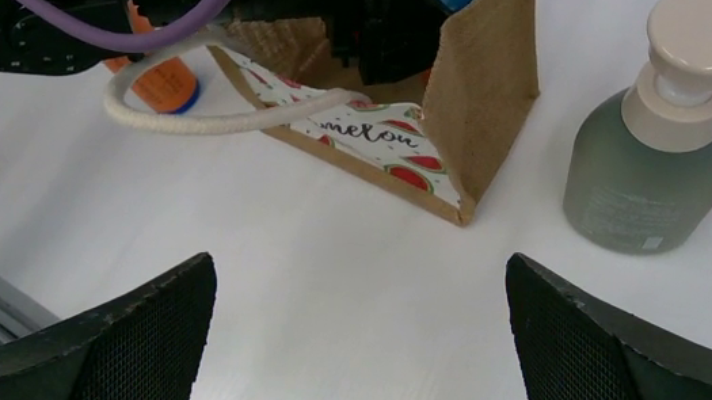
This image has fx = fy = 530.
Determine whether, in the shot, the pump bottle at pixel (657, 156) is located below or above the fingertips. In the shot, the pump bottle at pixel (657, 156) is above the fingertips.
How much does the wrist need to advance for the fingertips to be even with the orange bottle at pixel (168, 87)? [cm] Something like 32 cm.
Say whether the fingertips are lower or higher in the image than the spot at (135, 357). The fingertips are higher in the image.
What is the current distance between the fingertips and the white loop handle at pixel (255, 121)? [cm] Something like 14 cm.
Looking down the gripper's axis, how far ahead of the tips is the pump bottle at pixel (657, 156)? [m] Looks like 0.10 m.
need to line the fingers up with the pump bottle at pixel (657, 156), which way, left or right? Pretty sure it's right.
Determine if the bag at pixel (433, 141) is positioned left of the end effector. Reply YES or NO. NO
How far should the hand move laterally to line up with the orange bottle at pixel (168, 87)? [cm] That's 19 cm left.
